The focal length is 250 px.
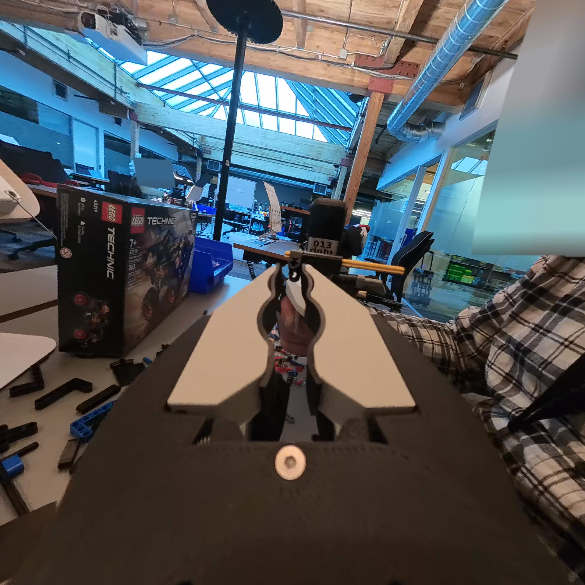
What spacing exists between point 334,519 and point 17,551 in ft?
0.722

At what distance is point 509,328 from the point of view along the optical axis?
0.988 feet

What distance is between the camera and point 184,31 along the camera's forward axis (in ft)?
11.866

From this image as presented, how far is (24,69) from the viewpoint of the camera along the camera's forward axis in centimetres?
469.0

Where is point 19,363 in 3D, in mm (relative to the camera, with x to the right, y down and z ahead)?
(-300, 79, 270)

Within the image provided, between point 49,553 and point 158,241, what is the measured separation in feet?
1.189

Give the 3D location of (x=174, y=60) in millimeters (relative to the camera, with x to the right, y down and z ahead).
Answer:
(-2362, -4659, 4922)

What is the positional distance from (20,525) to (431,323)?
0.468 m

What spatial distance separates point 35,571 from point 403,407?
76mm

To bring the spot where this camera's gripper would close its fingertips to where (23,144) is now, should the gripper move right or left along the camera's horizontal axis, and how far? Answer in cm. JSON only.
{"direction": "left", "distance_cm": 517.7}

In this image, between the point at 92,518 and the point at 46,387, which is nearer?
the point at 92,518

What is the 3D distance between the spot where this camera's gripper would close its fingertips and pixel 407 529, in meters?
0.125

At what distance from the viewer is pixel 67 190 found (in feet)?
0.834

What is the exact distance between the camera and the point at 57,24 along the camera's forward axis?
370.2 centimetres

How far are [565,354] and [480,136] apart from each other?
4.199m

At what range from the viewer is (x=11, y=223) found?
3.249 meters

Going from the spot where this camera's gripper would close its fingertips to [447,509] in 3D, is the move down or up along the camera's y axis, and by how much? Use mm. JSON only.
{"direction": "down", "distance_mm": 54}

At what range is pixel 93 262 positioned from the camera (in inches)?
10.83

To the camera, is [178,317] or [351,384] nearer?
[351,384]

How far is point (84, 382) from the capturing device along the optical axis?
10.21 inches

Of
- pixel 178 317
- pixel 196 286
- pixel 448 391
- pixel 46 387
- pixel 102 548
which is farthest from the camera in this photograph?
pixel 196 286

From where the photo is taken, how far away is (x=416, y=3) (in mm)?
2482

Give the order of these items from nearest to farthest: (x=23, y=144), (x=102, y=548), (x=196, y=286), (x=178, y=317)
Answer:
(x=102, y=548) → (x=178, y=317) → (x=196, y=286) → (x=23, y=144)

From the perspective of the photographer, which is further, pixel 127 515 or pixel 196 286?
pixel 196 286

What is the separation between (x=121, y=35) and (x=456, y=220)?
5.109 meters

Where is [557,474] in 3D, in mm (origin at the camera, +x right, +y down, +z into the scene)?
(208, 143, 193)

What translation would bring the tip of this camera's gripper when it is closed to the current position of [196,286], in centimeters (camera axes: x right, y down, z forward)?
(-22.6, 0.1, 43.0)
